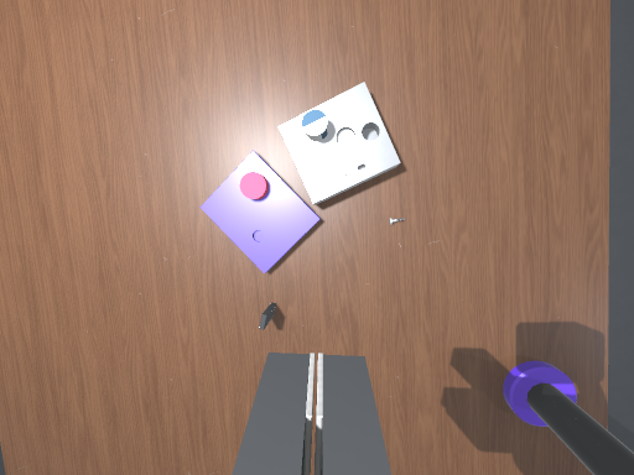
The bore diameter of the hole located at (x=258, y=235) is 1.8 centimetres.
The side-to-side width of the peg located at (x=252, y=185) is 3.9 centimetres.
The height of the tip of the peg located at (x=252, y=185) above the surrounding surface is 1.4 centimetres.
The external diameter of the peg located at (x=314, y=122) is 3.3 centimetres.
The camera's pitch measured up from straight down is 7 deg.
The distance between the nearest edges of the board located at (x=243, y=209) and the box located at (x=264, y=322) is 5.0 centimetres.
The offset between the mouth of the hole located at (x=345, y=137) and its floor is 0.9 centimetres.
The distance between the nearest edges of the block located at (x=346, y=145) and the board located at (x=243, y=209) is 0.8 centimetres.
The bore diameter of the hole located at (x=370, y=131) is 2.4 centimetres.
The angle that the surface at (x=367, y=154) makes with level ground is 0 deg.
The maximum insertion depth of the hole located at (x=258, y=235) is 0.4 centimetres.
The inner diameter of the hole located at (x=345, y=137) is 2.7 centimetres.
